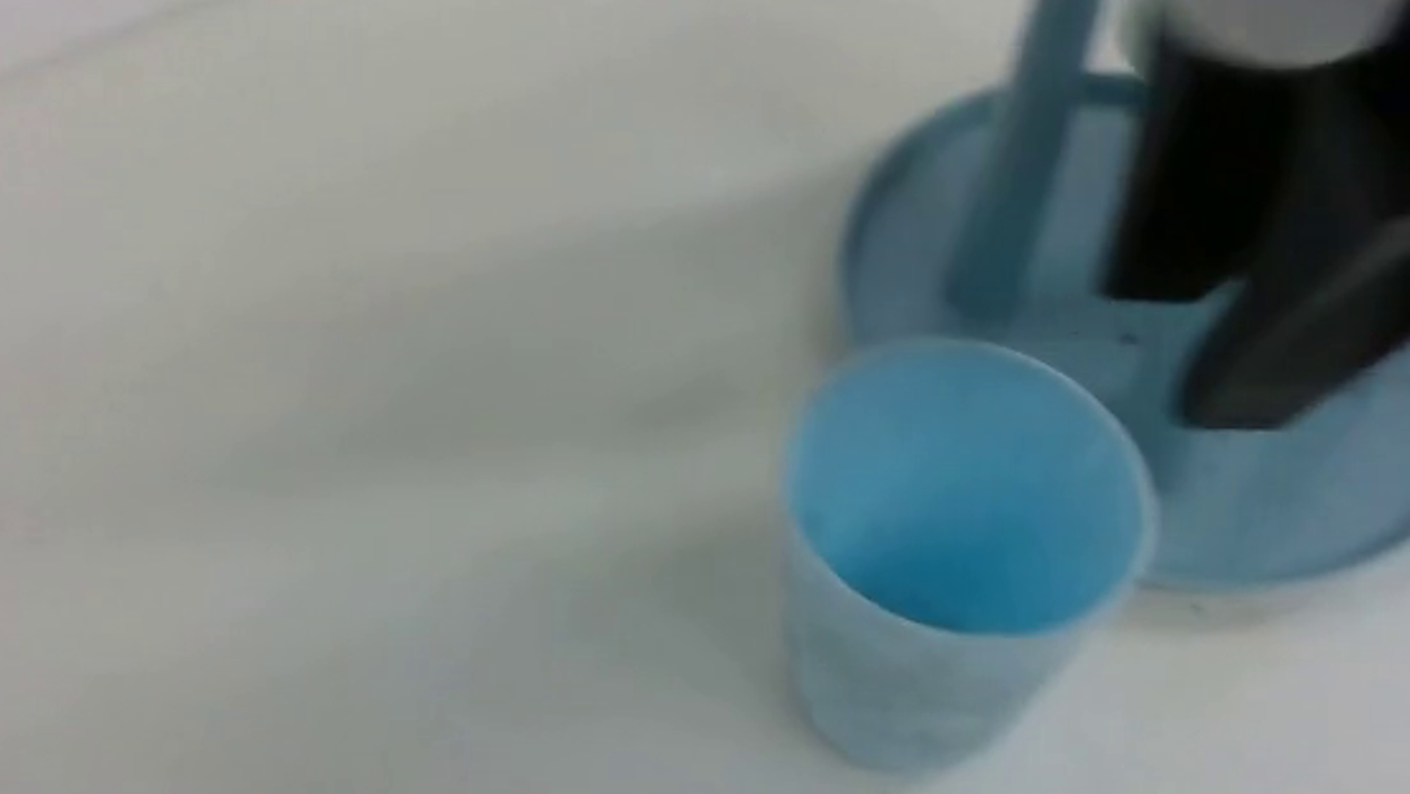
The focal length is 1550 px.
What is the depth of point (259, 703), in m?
0.38
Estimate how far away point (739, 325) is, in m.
0.46
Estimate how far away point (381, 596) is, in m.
0.39
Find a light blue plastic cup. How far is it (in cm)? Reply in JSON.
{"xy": [969, 501], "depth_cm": 36.5}
